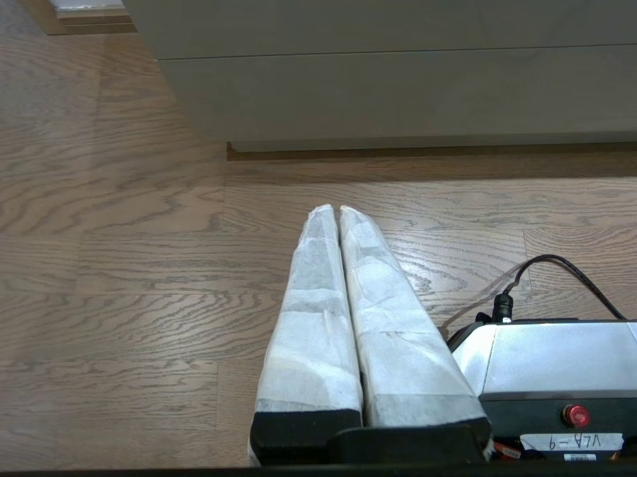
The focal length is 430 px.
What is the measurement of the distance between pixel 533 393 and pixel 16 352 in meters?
0.95

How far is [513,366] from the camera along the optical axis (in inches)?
24.03

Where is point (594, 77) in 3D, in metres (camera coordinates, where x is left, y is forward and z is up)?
(-0.434, 0.701, 0.255)

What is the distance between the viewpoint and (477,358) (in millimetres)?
612

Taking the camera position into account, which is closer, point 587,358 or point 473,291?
point 587,358

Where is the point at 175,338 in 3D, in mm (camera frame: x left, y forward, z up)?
(290, 860, -203)

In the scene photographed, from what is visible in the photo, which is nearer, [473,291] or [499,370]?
[499,370]

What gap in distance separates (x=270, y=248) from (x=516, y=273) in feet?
1.67

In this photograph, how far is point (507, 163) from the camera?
96.9cm

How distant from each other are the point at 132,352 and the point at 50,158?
1.625 ft

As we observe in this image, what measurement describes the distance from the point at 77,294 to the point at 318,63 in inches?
26.62

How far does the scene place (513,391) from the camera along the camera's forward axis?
1.974 ft

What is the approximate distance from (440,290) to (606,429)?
364mm

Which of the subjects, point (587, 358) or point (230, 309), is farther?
point (230, 309)

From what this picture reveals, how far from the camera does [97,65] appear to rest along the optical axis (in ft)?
3.40

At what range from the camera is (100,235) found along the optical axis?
0.92 meters

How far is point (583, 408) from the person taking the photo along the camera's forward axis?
0.59m

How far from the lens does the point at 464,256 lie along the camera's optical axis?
912mm

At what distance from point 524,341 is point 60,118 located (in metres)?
1.07

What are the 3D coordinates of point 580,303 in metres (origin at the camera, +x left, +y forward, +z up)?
(-0.528, 0.890, -0.131)

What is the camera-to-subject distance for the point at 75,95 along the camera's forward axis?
101.5 cm
